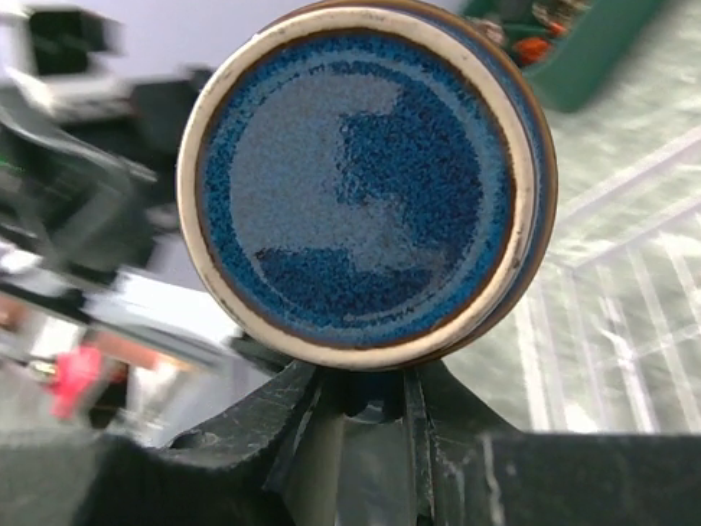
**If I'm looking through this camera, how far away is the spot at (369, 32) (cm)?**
9 cm

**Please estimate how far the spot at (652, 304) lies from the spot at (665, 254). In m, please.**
0.04 m

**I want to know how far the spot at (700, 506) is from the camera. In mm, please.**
30 mm

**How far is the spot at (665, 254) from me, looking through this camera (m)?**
0.44 m

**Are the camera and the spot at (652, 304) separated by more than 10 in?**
yes

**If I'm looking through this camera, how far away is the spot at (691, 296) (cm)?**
41 cm

